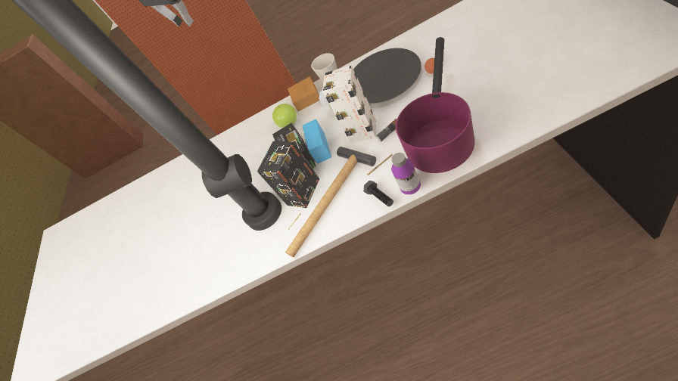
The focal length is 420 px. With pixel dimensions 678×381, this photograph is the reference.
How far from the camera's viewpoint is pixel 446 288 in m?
1.767

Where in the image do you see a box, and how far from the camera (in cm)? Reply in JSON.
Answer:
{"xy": [303, 94], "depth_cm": 128.0}

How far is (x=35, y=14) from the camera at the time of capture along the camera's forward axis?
60.1 centimetres

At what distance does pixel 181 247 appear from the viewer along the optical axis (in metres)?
1.164

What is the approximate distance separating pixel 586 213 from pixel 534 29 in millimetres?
936

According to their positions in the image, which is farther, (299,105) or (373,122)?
(299,105)

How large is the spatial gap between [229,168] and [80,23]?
396mm

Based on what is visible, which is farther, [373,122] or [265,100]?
[265,100]

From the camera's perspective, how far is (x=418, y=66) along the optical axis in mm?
1188

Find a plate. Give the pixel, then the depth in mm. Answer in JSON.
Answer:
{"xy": [387, 73], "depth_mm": 1241}

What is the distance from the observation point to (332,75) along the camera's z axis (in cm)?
101.5

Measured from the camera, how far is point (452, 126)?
1038mm

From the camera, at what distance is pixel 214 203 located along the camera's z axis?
1.215 meters

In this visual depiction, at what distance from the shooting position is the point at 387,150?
1.079m

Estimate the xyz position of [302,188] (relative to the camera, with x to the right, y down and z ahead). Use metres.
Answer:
(-0.091, -0.005, 1.047)

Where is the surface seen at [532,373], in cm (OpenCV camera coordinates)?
(68.3, 64.6, 148.4)

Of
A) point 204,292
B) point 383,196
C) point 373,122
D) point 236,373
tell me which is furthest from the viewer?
point 236,373

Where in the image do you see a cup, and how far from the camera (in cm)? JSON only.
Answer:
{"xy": [323, 63], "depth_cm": 130.7}

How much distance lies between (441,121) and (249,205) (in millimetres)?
525

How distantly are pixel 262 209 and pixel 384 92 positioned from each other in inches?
18.94
